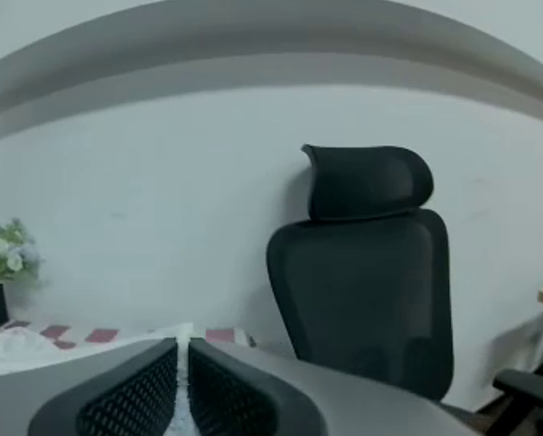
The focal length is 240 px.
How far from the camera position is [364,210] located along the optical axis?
1.674 feet

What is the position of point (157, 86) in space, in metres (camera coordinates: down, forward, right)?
(-0.339, 0.505, -0.263)

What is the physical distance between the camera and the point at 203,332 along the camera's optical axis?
1.589 feet

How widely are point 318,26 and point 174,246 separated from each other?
67.1 centimetres

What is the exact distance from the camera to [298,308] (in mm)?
399

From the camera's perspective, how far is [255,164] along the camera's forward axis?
0.566 meters

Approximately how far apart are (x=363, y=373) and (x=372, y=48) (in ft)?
2.602

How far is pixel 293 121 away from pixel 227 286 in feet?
1.414

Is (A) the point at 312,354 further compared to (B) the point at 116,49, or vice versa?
(B) the point at 116,49

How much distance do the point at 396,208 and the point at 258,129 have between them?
1.179 ft

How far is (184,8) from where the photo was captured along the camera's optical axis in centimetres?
39.8

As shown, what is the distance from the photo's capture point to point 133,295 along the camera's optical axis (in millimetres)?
507

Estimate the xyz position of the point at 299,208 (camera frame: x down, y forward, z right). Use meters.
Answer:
(-0.023, 0.593, 0.068)

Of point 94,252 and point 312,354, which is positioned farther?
point 94,252

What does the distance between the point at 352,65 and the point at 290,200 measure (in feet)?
1.343

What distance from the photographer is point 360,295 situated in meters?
0.463

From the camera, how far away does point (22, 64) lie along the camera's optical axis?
32.4cm

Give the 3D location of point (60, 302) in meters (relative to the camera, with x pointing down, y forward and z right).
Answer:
(0.242, 0.457, -0.560)

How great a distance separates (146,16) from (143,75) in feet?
0.499

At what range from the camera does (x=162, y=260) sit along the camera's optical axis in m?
0.523

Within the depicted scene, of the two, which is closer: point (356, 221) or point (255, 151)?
point (356, 221)
